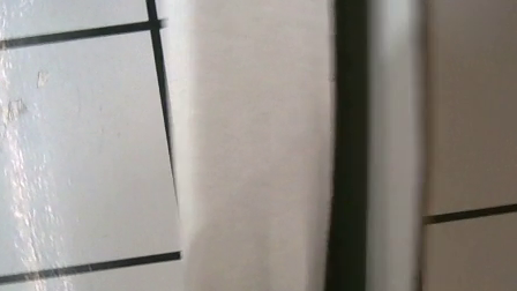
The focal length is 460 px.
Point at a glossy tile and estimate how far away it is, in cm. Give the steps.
Location: (20, 136)
Endpoints: (37, 46), (68, 264)
Span in the image = √((68 − 37)² + (264 − 46)²) = 220 px
Actual span ≈ 9.5 cm
Depth = focal length × actual span ÷ span in the image = 460 × 9.5 ÷ 220 = 19.9 cm
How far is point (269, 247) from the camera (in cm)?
6.0
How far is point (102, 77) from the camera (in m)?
0.194
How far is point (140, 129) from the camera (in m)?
0.197
